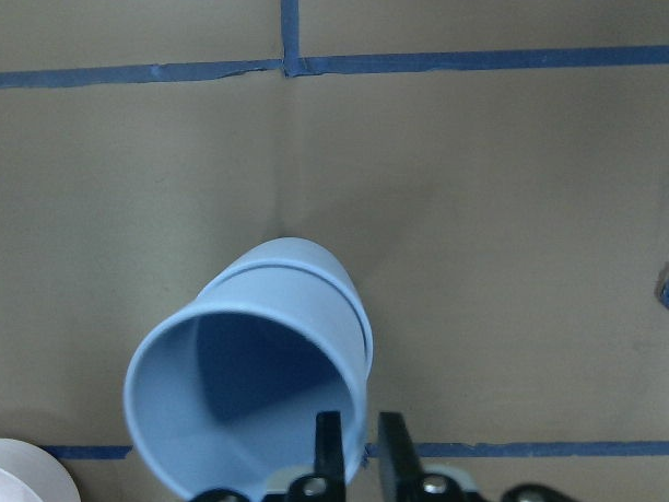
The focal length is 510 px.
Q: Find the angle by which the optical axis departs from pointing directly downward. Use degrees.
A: 9
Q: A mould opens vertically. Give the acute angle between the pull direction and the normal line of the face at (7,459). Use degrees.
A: 78
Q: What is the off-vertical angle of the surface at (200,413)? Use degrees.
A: 6
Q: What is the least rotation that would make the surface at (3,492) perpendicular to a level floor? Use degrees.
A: 87
